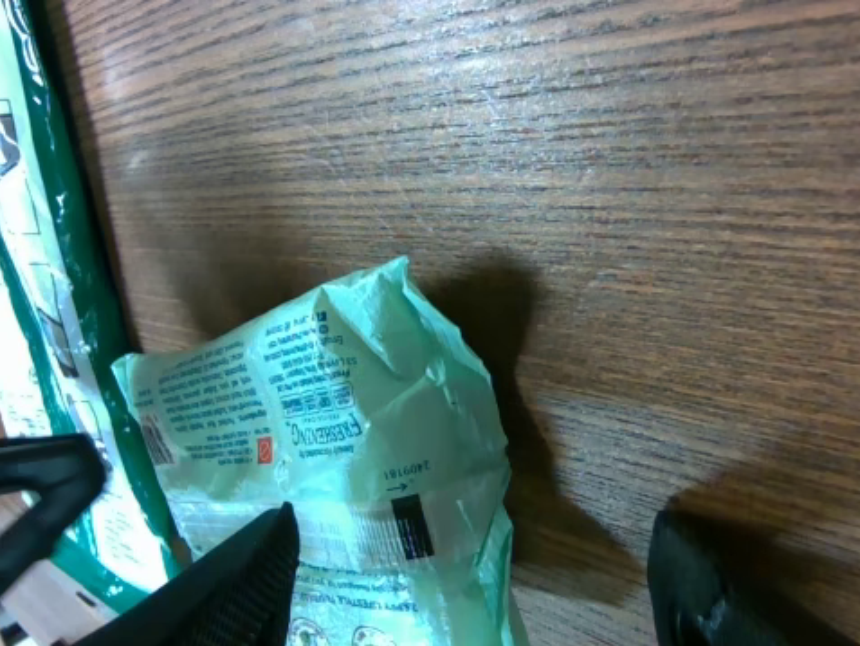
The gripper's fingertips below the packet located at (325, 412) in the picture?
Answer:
yes
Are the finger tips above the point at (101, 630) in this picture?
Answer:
yes
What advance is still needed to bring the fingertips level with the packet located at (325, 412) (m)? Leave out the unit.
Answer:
0.011
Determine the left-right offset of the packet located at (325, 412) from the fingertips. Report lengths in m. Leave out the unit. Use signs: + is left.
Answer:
0.025
